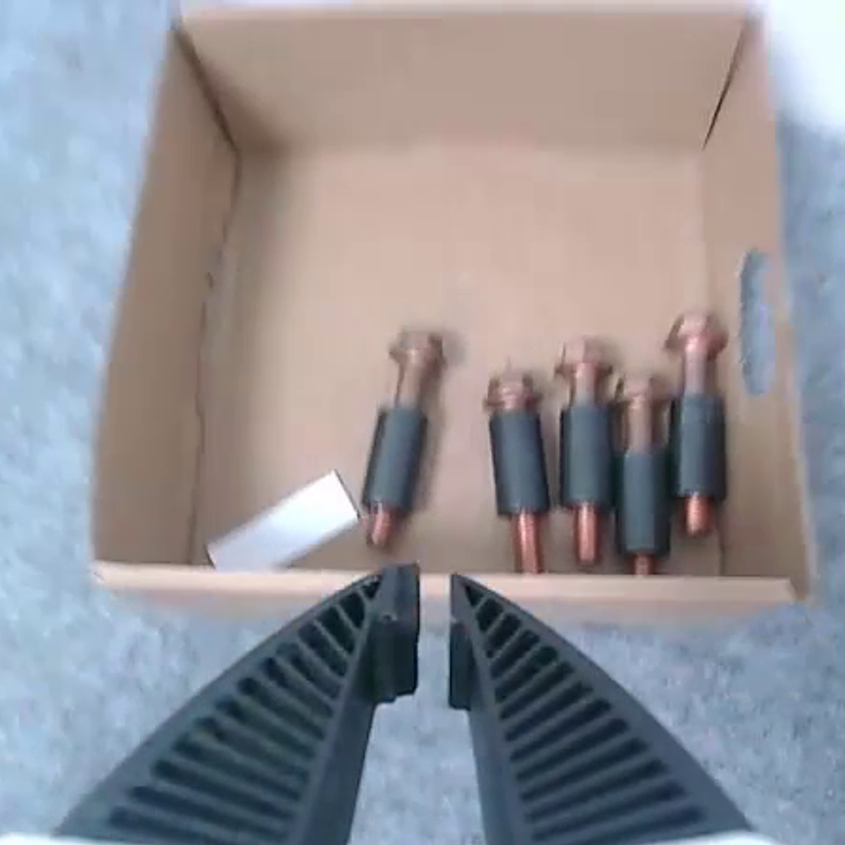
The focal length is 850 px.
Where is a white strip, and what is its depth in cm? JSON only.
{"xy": [318, 511], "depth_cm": 29.4}
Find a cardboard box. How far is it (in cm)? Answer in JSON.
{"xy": [517, 180], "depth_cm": 33.1}
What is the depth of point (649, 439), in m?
0.285
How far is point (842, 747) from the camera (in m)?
0.273
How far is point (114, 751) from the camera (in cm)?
27.6
